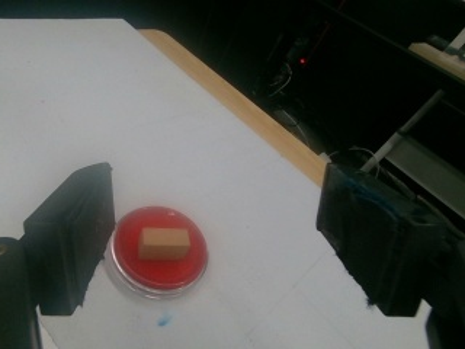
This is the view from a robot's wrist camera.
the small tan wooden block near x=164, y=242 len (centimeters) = 3.6
